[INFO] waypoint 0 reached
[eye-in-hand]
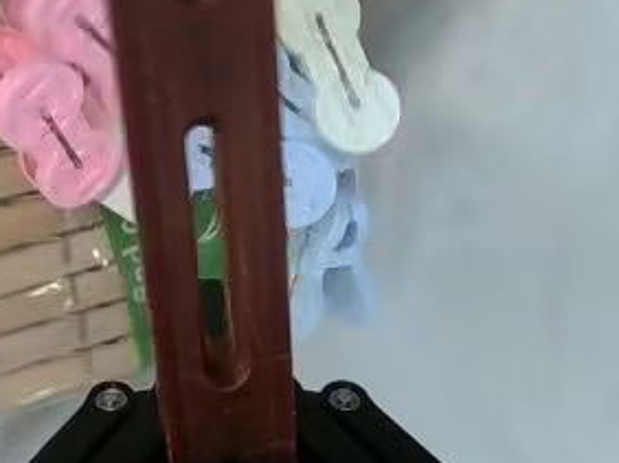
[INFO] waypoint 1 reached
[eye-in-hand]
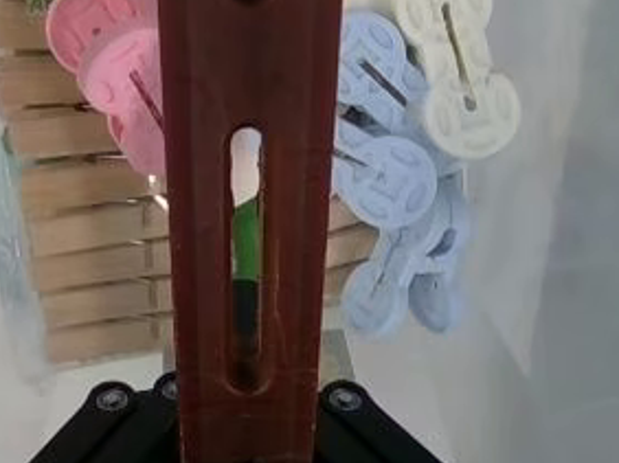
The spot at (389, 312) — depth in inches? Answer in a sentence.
The estimated depth of the spot at (389, 312) from the camera is 11.5 inches.

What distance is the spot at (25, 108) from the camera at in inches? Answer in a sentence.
The distance between the lens and the spot at (25, 108) is 9.6 inches.

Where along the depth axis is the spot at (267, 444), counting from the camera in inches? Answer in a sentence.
Along the camera's viewing axis, the spot at (267, 444) is 5.1 inches out.

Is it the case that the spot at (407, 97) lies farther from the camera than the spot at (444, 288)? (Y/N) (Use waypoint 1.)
N.

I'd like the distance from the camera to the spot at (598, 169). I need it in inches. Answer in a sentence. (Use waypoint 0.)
The camera is separated from the spot at (598, 169) by 15.3 inches.

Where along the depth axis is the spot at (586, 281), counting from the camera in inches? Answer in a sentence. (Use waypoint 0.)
From where the picture was taken, the spot at (586, 281) is about 16.0 inches away.

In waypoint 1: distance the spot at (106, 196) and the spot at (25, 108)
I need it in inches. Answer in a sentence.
Between the spot at (106, 196) and the spot at (25, 108), the distance is 1.4 inches.

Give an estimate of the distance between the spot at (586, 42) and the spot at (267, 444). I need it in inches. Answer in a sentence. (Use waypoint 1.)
Going straight from the spot at (586, 42) to the spot at (267, 444) covers 8.1 inches.

